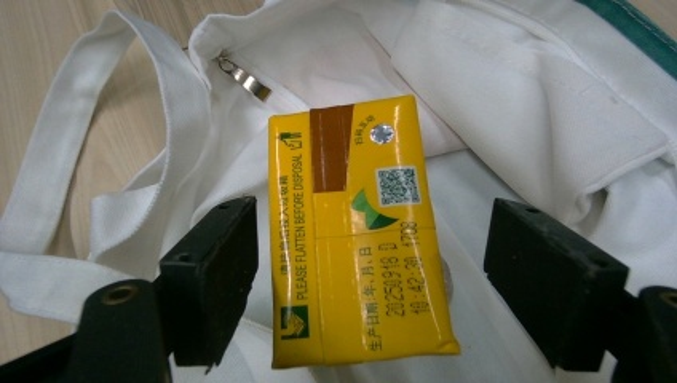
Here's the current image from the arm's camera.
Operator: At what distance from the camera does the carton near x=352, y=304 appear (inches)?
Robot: 3.0 inches.
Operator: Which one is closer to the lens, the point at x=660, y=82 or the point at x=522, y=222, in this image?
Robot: the point at x=522, y=222
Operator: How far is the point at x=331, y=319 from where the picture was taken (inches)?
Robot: About 3.0 inches.
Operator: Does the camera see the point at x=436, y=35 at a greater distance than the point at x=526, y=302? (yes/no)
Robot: yes
